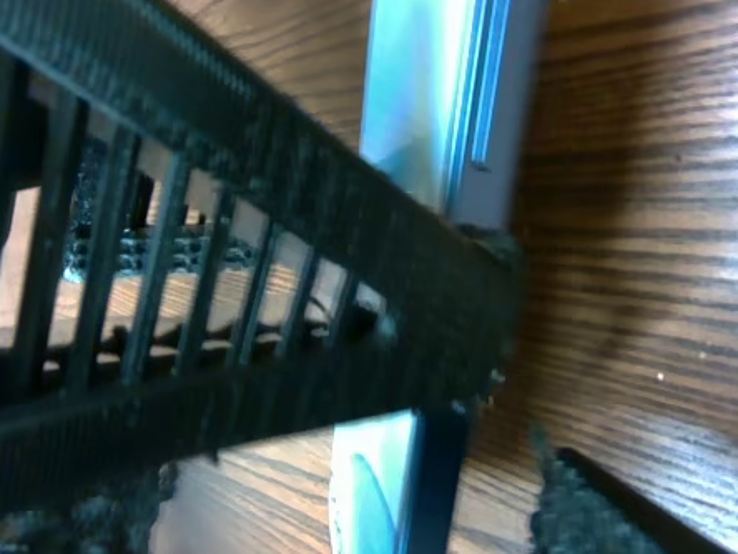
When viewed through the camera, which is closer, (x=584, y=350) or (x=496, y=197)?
(x=496, y=197)

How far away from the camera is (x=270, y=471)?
23.4 centimetres

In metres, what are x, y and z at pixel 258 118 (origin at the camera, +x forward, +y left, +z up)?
(0.044, 0.009, 0.013)

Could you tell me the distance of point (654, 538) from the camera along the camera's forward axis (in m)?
0.063

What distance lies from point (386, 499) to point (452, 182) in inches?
2.12

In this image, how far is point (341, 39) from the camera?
0.520 feet

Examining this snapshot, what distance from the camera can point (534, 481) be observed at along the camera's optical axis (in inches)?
5.21

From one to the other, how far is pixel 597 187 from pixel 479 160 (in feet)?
0.184

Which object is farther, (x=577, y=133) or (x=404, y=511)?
(x=577, y=133)

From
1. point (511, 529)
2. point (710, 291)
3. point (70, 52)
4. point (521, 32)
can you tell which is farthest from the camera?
point (511, 529)

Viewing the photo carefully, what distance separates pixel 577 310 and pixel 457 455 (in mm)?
54

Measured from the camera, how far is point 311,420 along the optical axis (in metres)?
0.055

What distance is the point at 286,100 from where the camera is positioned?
0.045 m

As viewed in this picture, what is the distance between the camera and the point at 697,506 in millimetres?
105

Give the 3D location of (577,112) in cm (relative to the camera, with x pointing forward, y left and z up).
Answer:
(11.0, -4.2, 3.3)

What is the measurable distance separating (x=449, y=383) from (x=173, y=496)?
33.7 centimetres

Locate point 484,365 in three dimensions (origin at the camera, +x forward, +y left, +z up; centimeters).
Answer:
(6.1, -1.3, -1.0)

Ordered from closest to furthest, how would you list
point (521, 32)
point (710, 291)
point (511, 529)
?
point (521, 32)
point (710, 291)
point (511, 529)

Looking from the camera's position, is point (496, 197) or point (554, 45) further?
point (554, 45)

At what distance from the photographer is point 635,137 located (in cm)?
10.3

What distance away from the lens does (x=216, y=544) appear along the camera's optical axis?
11.64 inches

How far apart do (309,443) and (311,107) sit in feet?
0.403

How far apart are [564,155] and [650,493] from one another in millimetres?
72
